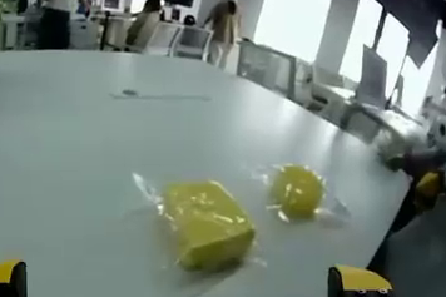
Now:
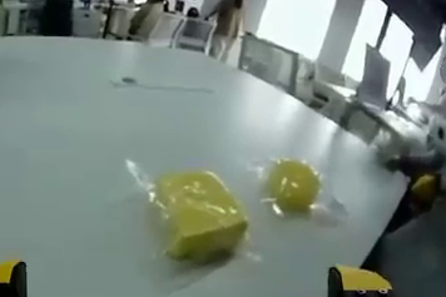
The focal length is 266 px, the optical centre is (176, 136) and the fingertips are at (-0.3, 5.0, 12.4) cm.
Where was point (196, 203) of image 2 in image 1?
[203, 213]
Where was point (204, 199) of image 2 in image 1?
[212, 210]
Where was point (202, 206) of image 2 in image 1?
[209, 216]
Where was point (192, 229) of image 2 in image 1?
[201, 240]
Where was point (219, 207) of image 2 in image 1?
[227, 217]
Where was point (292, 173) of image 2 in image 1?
[296, 179]
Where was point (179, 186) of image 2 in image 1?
[186, 196]
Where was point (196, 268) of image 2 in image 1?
[207, 278]
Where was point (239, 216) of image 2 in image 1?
[247, 224]
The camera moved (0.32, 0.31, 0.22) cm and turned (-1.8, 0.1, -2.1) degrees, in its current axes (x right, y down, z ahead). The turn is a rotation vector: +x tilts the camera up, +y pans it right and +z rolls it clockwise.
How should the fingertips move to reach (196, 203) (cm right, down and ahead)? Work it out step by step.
Match in image 1: (203, 213)
Lens distortion: small
With the camera's turn undone = (203, 213) rotated by (1.8, -0.1, 2.1) degrees = (200, 205)
Disparity in x = 200 − 196 = 4 px, too small to triangulate
Estimated depth ≈ 24.9 cm
Right of the camera = (x − centre x) × depth / focal length = (196 − 176) × 24.9 / 266 = 1.9 cm
Down from the camera = (y − centre y) × depth / focal length = (203 − 136) × 24.9 / 266 = 6.3 cm
From the fingertips = (right, down, depth) − fingertips = (1.9, 6.3, 24.9) − (-0.3, 5.0, 12.4) = (2.2, 1.3, 12.5) cm
Between the fingers? no
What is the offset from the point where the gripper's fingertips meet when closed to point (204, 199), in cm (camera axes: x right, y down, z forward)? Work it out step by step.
Match in image 1: (212, 210)
Lens distortion: small
With the camera's turn undone = (212, 210) rotated by (1.8, -0.1, 2.1) degrees = (209, 202)
Disparity in x = 209 − 204 = 5 px, too small to triangulate
Estimated depth ≈ 25.6 cm
Right of the camera = (x − centre x) × depth / focal length = (204 − 176) × 25.6 / 266 = 2.7 cm
Down from the camera = (y − centre y) × depth / focal length = (199 − 136) × 25.6 / 266 = 6.1 cm
From the fingertips = (right, down, depth) − fingertips = (2.7, 6.1, 25.6) − (-0.3, 5.0, 12.4) = (3.0, 1.1, 13.2) cm
Between the fingers? no
